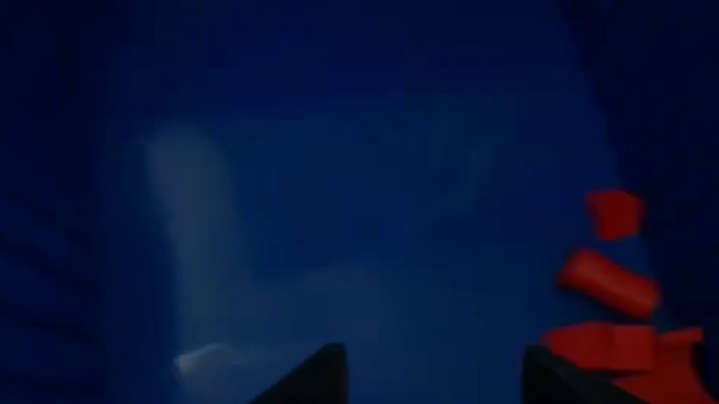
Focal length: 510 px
Prompt: Before I do anything, I need to know how wide the red block seen at (614, 206) is. Use inches.
Response: Around 1.5 inches across.

Prompt: What's the range from the camera to the blue bin seen at (214, 183) in inches?
Response: Its depth is about 14.3 inches.

Prompt: need distance the blue bin seen at (214, 183) to the red block seen at (614, 206)
Use inches.
Response: I'd say 11.7 inches.

